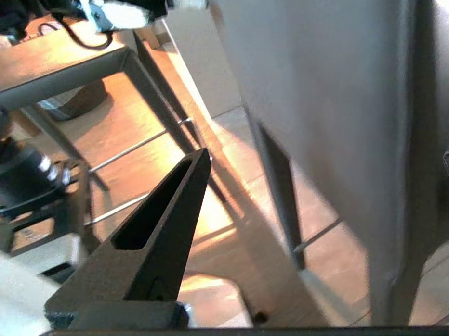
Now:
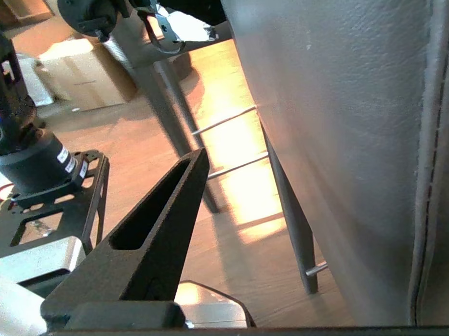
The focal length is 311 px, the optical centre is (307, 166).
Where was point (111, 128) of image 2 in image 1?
hidden
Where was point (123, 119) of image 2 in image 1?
hidden
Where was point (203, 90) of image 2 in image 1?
[116, 116]
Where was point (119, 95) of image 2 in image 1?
[24, 132]
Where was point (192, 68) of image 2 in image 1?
[107, 93]
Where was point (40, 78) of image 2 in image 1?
out of view
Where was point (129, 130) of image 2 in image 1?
hidden
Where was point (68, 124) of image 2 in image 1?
out of view
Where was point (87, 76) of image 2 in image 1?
out of view
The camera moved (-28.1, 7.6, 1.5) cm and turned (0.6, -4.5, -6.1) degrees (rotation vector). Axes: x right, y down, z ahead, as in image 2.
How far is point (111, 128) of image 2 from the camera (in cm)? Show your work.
In image 1: hidden, so can't triangulate
Depth ≈ 155.5 cm
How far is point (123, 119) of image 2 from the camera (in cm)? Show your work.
In image 1: hidden, so can't triangulate
Depth ≈ 159.5 cm
